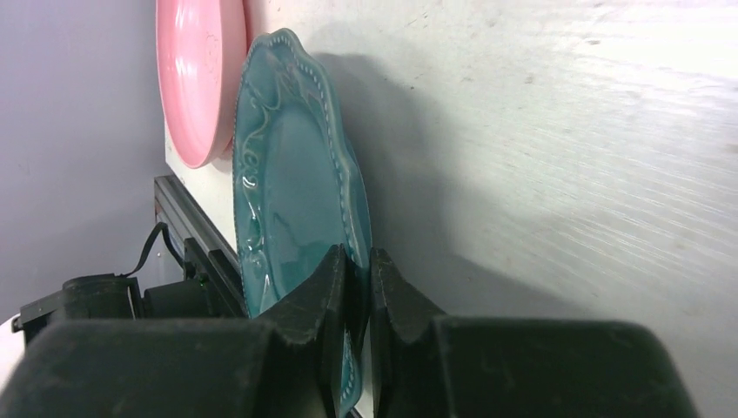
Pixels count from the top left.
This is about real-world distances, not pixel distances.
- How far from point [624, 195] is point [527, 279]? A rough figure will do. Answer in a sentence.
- That's roughly 4 centimeters.
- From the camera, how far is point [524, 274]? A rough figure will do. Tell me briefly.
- Depth: 13 centimeters.
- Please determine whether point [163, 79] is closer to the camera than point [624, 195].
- No.
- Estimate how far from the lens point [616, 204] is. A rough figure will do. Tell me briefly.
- Approximately 11 centimeters.
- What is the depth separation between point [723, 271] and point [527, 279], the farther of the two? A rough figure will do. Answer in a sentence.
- It's 4 centimeters farther away.
